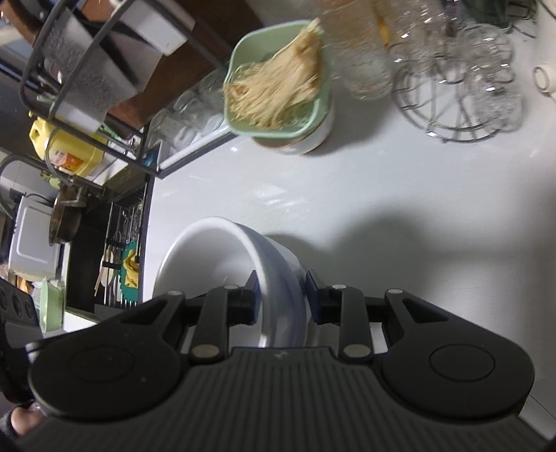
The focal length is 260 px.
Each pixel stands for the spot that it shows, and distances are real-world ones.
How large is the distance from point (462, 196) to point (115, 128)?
2.152 feet

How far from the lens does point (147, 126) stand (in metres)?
0.49

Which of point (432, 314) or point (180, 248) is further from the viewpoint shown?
point (180, 248)

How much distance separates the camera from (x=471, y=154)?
0.24 meters

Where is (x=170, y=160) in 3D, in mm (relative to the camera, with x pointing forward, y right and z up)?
(482, -224, 110)

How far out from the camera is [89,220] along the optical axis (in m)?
0.82

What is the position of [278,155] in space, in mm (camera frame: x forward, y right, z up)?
(374, -4, 87)

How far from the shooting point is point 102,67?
0.25 metres

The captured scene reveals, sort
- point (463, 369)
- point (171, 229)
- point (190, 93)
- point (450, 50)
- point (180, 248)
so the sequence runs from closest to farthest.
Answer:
point (463, 369) → point (180, 248) → point (450, 50) → point (190, 93) → point (171, 229)

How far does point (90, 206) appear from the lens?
0.76m

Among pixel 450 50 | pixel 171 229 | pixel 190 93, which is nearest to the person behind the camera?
pixel 450 50

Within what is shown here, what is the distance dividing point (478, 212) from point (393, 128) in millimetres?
151

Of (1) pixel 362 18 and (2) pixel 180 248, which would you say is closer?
(2) pixel 180 248

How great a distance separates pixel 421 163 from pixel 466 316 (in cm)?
18.0

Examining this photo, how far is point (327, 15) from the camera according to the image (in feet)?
0.69

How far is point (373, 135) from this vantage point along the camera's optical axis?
0.31m

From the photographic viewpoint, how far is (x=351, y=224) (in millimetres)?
290

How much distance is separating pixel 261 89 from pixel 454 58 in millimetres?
273

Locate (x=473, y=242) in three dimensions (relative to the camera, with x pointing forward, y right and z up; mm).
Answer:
(213, 202, -29)

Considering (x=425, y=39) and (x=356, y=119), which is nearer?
(x=425, y=39)

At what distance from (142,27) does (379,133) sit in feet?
1.09

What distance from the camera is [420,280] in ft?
0.76

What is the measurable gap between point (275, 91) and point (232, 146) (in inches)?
7.95
